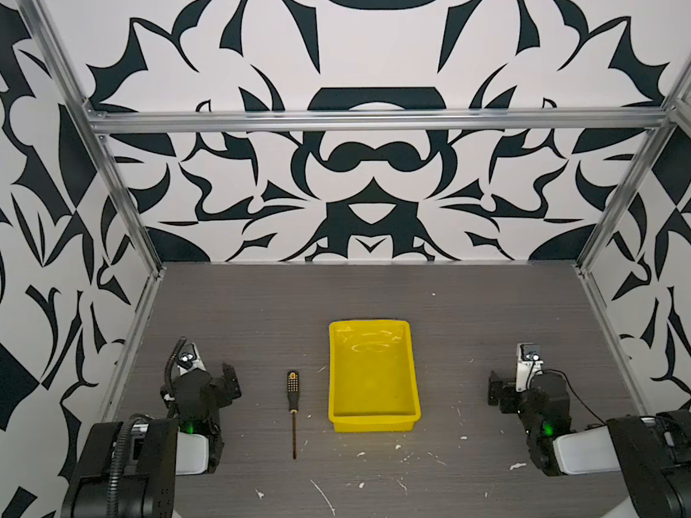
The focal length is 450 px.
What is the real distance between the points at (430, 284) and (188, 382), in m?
0.732
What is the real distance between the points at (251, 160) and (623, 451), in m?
0.910
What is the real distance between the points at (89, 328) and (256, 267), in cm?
42.7
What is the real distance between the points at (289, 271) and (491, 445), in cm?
69.0
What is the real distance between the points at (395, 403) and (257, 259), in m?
0.575
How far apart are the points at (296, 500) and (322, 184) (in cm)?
70.4
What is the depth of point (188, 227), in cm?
120.6
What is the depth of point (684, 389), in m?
0.917
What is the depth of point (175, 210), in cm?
116.0
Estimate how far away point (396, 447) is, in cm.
90.9
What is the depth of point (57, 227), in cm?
88.7
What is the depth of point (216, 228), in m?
1.196
